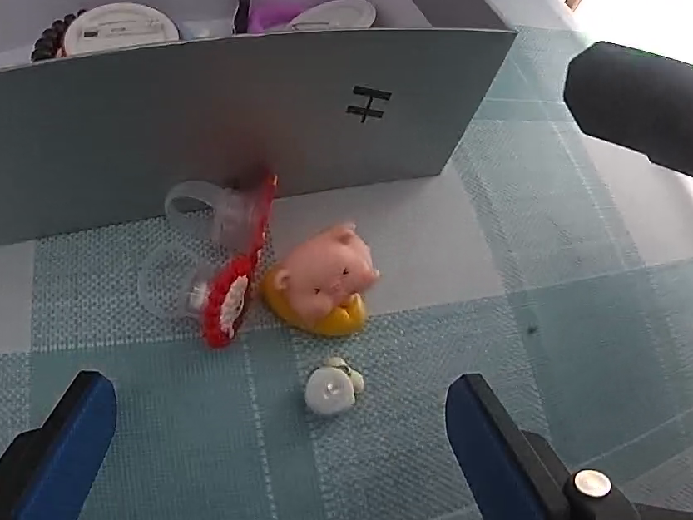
How far off is the pink pig at pixel (322, 274) from whoever took this picture, in meters? A rough figure will do. Just the number. Answer: 0.13
